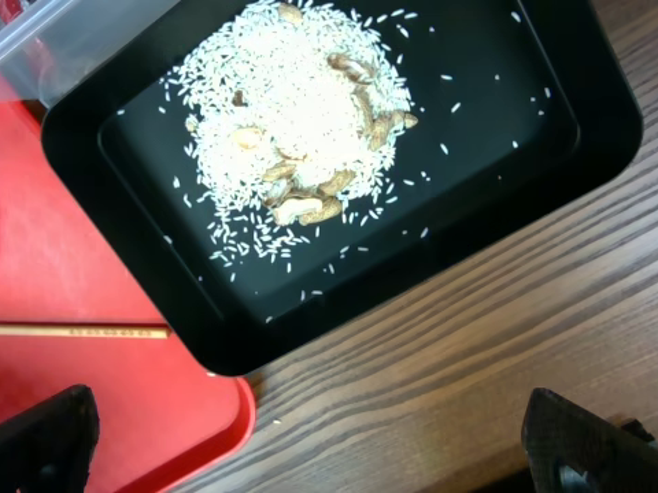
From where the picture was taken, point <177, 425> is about 33 cm away.
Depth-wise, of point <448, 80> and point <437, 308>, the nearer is point <448, 80>.
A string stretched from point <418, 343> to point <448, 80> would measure 17 cm.
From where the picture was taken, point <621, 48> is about 24 cm away.
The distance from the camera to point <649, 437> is 31 cm.
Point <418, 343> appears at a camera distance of 30 cm.
